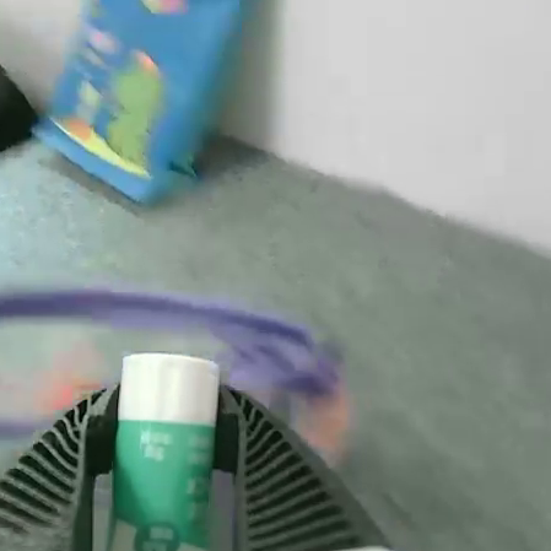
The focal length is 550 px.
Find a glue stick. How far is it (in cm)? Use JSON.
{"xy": [163, 469], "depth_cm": 11.1}
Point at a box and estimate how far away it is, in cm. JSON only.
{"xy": [147, 84], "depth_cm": 53.6}
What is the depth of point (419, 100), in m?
0.450
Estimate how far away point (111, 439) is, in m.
0.117
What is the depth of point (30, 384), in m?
0.381
